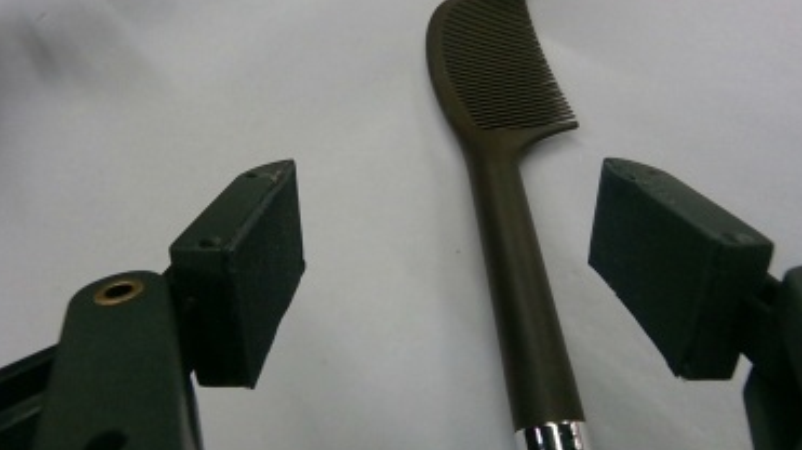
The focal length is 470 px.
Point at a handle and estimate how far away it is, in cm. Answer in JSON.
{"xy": [543, 396], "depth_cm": 12.2}
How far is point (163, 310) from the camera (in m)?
0.07
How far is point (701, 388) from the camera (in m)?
0.13
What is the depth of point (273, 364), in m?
0.17
